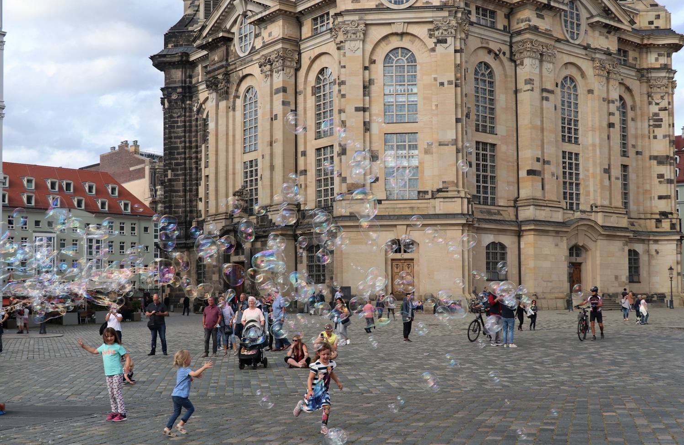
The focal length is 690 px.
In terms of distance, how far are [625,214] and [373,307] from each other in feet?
102

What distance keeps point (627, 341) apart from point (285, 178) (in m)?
29.7

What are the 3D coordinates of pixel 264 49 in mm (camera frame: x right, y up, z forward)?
(-5679, 12743, 51018)

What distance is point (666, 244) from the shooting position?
182 feet

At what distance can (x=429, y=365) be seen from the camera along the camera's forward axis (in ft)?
56.8

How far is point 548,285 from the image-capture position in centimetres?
4659

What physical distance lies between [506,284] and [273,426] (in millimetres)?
13271

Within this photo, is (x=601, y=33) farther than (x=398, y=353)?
Yes

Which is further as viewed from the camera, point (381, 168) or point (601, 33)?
point (601, 33)

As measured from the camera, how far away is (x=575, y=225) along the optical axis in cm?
4816

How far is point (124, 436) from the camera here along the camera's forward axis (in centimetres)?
950

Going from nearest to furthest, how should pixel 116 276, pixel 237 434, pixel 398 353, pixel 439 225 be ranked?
1. pixel 237 434
2. pixel 398 353
3. pixel 116 276
4. pixel 439 225

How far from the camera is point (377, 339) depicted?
2490cm

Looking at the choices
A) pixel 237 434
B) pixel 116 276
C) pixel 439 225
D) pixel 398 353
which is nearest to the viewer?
pixel 237 434

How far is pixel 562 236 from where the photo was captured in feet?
157

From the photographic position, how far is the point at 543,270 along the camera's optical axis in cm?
4644

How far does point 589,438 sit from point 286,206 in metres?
37.5

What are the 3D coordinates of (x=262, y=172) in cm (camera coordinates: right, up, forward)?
(-590, 369, 5103)

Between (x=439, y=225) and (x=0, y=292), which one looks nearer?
(x=0, y=292)

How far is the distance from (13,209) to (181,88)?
72.7 feet

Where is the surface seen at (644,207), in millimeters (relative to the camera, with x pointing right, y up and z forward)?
(24692, 1249, 56793)

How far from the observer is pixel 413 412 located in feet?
36.0

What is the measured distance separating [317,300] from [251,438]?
108 feet
